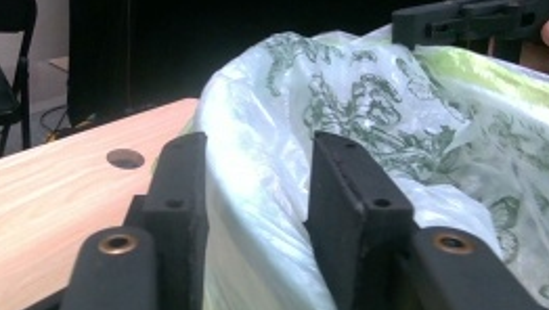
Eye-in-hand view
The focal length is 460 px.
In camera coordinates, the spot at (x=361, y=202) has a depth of 8 cm.
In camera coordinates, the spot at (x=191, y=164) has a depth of 9 cm.
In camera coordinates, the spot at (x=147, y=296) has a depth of 6 cm.
